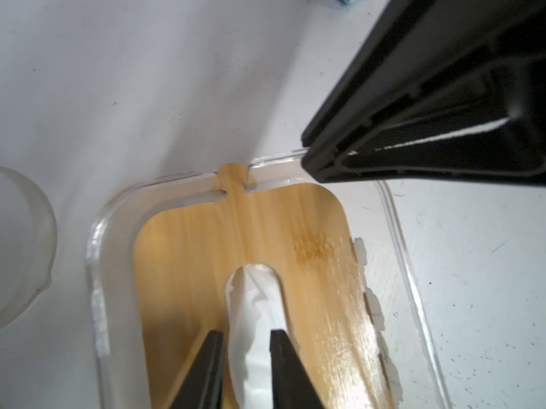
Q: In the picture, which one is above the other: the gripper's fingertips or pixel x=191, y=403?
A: The gripper's fingertips appear above pixel x=191, y=403 in the picture.
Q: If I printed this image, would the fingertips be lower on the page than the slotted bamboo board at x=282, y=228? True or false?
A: True.
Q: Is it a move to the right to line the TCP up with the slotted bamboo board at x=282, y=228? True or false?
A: true
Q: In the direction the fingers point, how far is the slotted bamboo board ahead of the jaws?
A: Along the tool axis, the slotted bamboo board sits beyond the tool tip by 4 cm.
